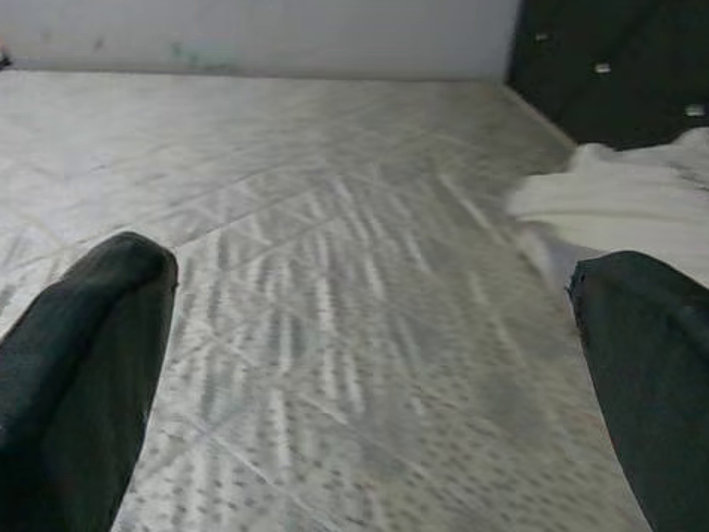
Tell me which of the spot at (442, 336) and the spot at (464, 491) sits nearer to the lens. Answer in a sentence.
When the spot at (442, 336) and the spot at (464, 491) are compared by distance to the camera, the closer is the spot at (464, 491).
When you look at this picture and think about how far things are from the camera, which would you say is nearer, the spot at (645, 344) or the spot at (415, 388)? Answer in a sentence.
Comparing the spot at (645, 344) and the spot at (415, 388), the smaller distance from the camera belongs to the spot at (645, 344).
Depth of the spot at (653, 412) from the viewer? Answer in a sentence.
Seen from the camera, the spot at (653, 412) lies at a depth of 85 mm.
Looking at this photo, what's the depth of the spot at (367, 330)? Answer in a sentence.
The distance between the lens and the spot at (367, 330) is 712 mm.
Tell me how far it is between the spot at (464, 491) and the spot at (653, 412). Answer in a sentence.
The distance of the spot at (464, 491) from the spot at (653, 412) is about 496 mm.
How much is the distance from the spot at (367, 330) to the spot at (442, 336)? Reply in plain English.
Straight-line distance, the spot at (367, 330) to the spot at (442, 336): 87 mm.
